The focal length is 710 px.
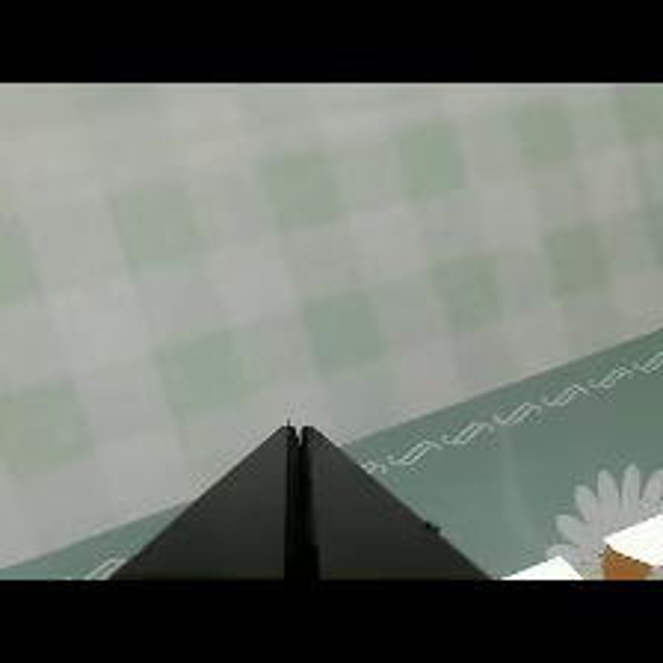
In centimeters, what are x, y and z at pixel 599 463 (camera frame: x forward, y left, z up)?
(43.0, -17.6, -7.3)

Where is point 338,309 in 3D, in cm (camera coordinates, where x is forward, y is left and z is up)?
(37.5, -1.6, 1.8)

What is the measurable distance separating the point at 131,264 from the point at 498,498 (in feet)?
0.791

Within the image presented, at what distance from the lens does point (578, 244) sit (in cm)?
42.5

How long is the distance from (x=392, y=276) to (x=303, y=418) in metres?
0.091

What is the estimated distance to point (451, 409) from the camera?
39.7 centimetres

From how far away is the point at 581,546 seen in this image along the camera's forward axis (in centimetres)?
42.7

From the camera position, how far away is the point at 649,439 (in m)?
0.442

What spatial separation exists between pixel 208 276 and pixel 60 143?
92mm

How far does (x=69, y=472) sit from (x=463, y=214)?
0.248m

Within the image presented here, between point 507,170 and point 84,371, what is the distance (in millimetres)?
258

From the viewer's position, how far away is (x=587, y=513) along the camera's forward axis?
0.428 m

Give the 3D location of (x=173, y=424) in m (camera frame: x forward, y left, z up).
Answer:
(0.347, 0.066, -0.040)

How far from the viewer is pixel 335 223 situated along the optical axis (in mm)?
374

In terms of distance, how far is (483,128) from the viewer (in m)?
0.404

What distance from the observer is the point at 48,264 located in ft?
1.073

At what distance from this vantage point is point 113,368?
0.337 metres

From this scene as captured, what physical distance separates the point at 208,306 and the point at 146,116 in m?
0.096
